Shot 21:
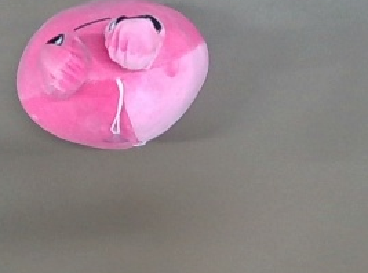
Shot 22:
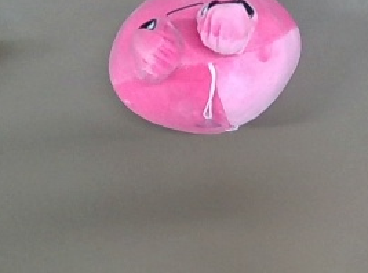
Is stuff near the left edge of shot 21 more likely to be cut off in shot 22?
No
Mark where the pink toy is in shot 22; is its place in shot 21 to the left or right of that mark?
Left
